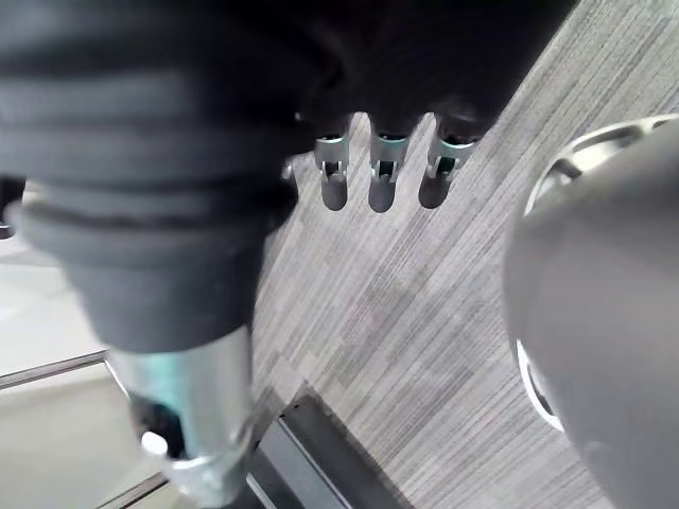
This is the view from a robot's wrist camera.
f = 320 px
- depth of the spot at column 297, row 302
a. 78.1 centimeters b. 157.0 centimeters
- a. 78.1 centimeters
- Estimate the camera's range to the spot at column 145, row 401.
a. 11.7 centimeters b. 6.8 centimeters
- b. 6.8 centimeters
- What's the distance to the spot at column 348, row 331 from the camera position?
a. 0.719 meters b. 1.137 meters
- a. 0.719 meters
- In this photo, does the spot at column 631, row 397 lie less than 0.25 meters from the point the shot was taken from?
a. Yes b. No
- a. Yes
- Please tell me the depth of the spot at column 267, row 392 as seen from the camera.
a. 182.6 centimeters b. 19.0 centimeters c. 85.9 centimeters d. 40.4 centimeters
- c. 85.9 centimeters
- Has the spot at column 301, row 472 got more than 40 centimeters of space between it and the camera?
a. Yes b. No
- a. Yes
